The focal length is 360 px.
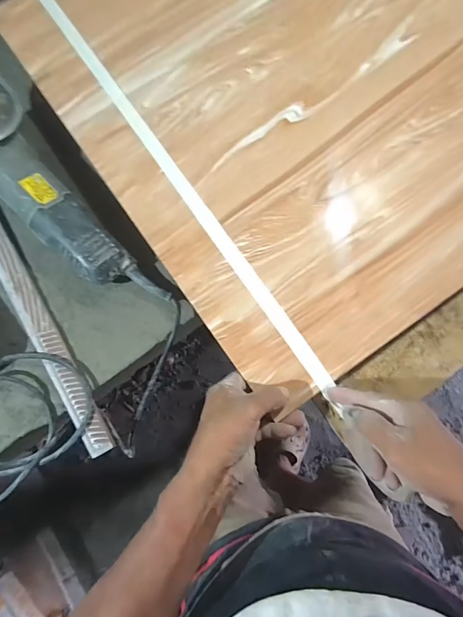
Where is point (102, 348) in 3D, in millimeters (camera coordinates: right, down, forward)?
(-160, 51, 459)

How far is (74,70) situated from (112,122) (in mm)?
83

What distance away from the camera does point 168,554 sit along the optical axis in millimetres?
288

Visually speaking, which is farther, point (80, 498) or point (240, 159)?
point (80, 498)

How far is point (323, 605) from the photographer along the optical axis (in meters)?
0.237

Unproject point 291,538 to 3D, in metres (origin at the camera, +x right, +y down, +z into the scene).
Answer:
(0.062, 0.234, 0.350)

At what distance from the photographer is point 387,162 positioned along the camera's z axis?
1.392ft

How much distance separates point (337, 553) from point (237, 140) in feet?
1.451

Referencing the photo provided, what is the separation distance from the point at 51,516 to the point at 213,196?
140.3 centimetres

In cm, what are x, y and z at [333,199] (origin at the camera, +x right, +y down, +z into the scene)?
(11.8, -12.4, 41.8)

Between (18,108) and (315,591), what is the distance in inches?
21.82

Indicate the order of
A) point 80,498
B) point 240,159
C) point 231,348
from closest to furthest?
point 231,348
point 240,159
point 80,498

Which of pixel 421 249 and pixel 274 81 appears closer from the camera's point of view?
pixel 421 249

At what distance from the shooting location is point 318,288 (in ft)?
1.311

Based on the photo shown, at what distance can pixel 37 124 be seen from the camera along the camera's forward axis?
50.7 centimetres

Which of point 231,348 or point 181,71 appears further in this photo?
point 181,71

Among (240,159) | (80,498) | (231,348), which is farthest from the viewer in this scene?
(80,498)

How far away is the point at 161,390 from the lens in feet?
4.379

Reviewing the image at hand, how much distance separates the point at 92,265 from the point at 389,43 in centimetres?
44.2

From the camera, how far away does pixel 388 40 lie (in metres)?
0.450

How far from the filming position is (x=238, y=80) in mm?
451

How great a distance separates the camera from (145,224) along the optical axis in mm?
422

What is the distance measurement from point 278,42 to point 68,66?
0.254 metres
